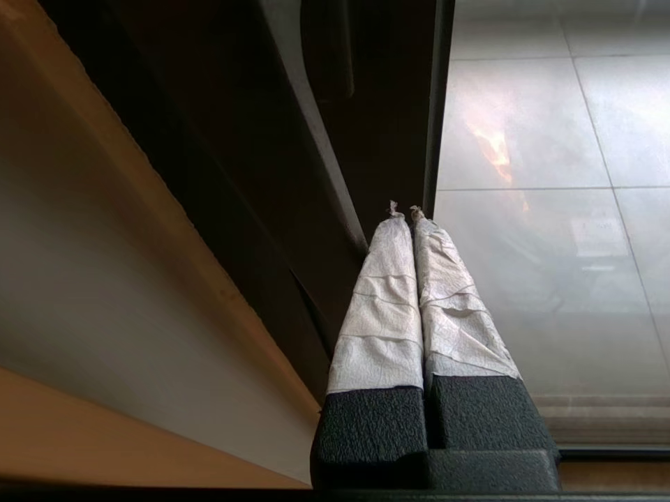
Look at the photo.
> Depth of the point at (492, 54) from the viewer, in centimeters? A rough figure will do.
163 centimeters or so.
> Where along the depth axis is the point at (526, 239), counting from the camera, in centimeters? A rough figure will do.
Roughly 126 centimeters.
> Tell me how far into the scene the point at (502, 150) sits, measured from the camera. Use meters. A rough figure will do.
Estimated at 1.42 meters.
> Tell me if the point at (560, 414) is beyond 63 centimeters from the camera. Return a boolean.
True
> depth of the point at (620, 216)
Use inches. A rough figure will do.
49 inches from the camera.
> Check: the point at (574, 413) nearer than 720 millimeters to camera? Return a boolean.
False
